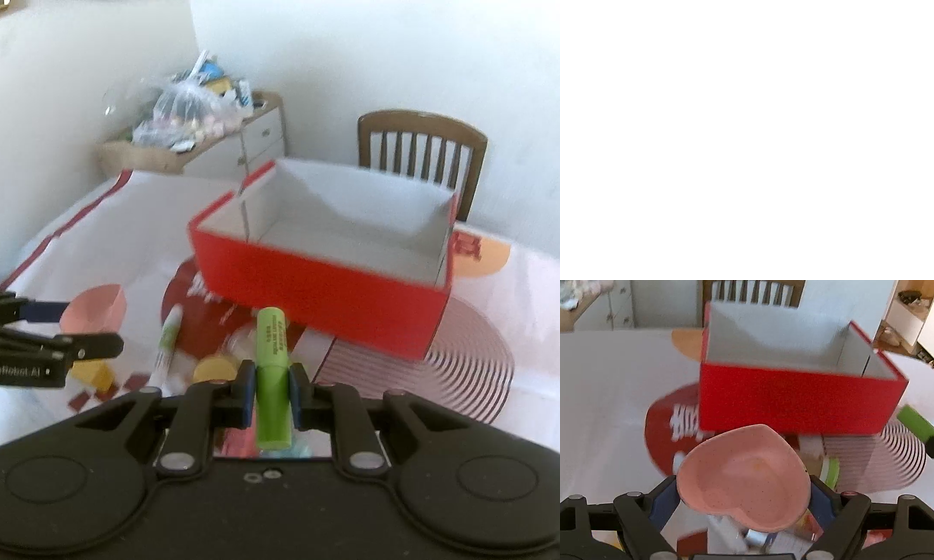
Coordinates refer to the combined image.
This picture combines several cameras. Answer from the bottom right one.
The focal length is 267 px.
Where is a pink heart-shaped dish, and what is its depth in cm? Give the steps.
Position in the image: (745, 478)
Opposite edges: (687, 454), (810, 494)
Size in the image = √((810 − 687)² + (494 − 454)²) = 129 px
Actual size ≈ 6.9 cm
Depth = focal length × actual size ÷ size in the image = 267 × 6.9 ÷ 129 = 14.3 cm
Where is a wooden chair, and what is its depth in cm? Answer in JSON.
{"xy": [752, 283], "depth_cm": 107.8}
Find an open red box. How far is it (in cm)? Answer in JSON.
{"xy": [795, 400], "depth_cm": 31.4}
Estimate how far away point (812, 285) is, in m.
1.101
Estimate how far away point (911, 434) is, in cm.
40.0
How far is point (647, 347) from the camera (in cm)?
48.3
